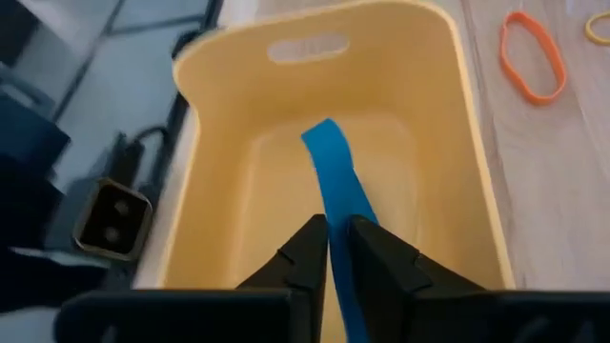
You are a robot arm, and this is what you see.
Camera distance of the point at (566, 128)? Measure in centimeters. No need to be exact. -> approximately 18 cm
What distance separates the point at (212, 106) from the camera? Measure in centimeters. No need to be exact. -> approximately 19 cm
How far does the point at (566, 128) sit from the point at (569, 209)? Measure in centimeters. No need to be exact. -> approximately 5 cm
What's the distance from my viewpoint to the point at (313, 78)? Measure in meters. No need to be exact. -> approximately 0.19 m
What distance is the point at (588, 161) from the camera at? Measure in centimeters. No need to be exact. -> approximately 17 cm
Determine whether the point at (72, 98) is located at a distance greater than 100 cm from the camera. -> yes
